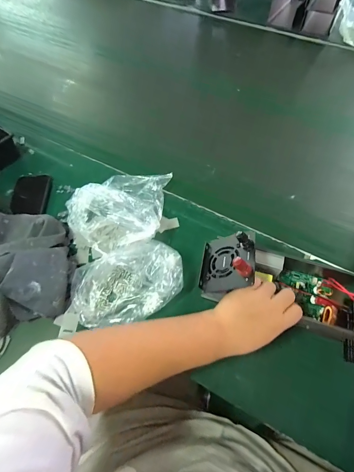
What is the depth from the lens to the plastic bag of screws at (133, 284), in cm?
45.7
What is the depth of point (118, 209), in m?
0.503
